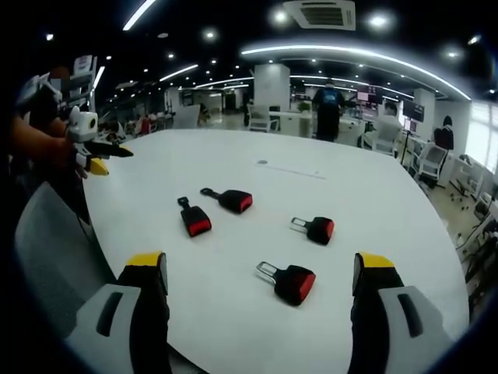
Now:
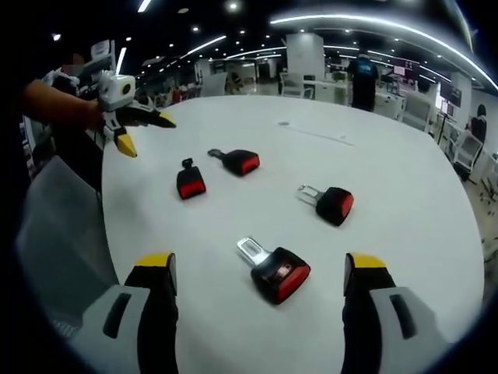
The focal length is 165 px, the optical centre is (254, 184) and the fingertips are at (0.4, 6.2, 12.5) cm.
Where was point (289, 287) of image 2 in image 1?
[304, 292]
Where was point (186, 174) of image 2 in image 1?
[190, 213]
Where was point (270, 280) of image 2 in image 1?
[290, 288]
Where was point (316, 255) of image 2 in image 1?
[315, 268]
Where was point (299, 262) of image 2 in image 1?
[307, 273]
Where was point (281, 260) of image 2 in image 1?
[295, 273]
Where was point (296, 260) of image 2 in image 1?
[306, 271]
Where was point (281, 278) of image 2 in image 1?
[298, 285]
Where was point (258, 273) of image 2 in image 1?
[281, 285]
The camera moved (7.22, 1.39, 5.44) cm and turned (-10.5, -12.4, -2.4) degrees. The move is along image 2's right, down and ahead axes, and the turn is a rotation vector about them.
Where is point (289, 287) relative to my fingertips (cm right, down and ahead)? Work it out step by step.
Same point in image 1: (304, 292)
Lens distortion: too large to triangulate
Estimated depth ~ 13.7 cm
Right of the camera ~ 3.4 cm
Down from the camera ~ 10.2 cm
Offset = (right, down, depth) - fingertips = (3.4, 10.2, 13.7) - (0.4, 6.2, 12.5) = (3.0, 4.0, 1.2) cm
Between the fingers? no
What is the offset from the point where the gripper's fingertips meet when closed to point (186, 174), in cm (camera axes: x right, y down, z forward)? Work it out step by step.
Same point in image 1: (190, 213)
Lens distortion: small
Without the rotation = (190, 213) rotated by (10.5, 12.4, 2.4) degrees = (229, 180)
Shift in x = 229 - 186 = 43 px
Pixels from centre = 229 - 254 = -25 px
Depth = (focal length * move right - pixels from centre * move ahead) / shift = (165 * 7.22 - (-25) * 5.44) / 43 = (1191.3 - (-136)) / 43 = 1327.3 / 43 = 30.9 cm
Right of the camera ~ -13.5 cm
Down from the camera ~ -2.1 cm
Offset = (right, down, depth) - fingertips = (-13.5, -2.1, 30.9) - (0.4, 6.2, 12.5) = (-13.9, -8.3, 18.4) cm
Between the fingers? no
